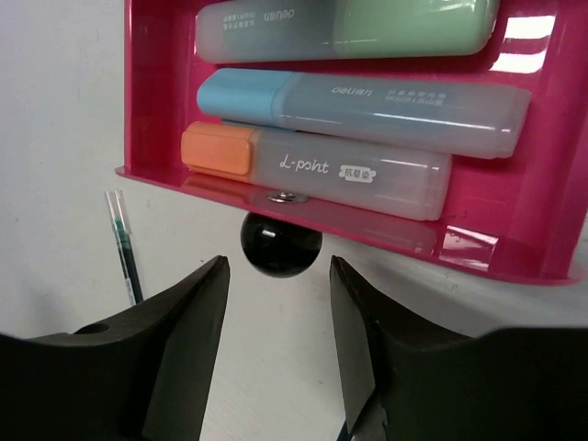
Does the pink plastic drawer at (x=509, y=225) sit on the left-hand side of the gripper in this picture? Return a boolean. false
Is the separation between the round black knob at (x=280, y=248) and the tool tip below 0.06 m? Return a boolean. true
